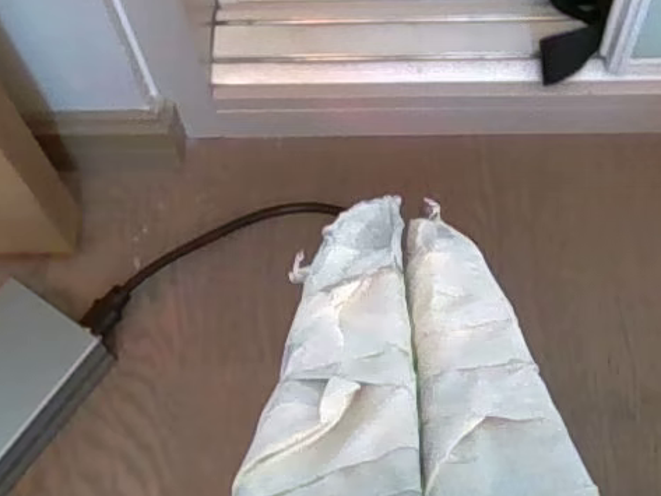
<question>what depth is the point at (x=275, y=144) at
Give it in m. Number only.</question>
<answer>0.871</answer>
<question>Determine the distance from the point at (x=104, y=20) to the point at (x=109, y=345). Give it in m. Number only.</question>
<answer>0.277</answer>
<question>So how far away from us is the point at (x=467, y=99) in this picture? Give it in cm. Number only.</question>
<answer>82.3</answer>
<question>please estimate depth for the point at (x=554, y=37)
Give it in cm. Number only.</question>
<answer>79.3</answer>
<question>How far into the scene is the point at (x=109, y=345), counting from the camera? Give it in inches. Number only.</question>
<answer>31.0</answer>
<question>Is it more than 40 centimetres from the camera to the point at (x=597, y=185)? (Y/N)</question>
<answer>Y</answer>
